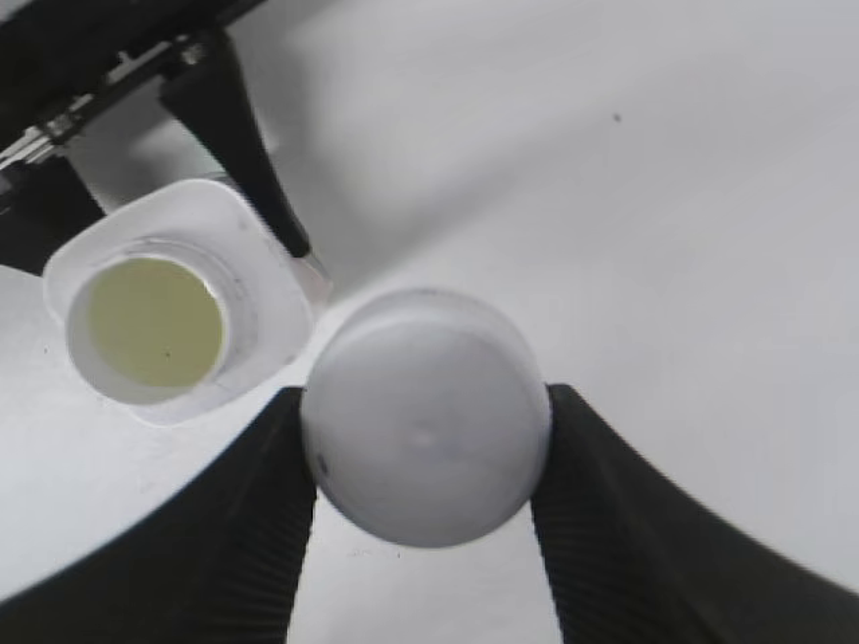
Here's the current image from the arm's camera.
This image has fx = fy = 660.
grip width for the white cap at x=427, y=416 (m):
0.039
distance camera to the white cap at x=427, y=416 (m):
0.103
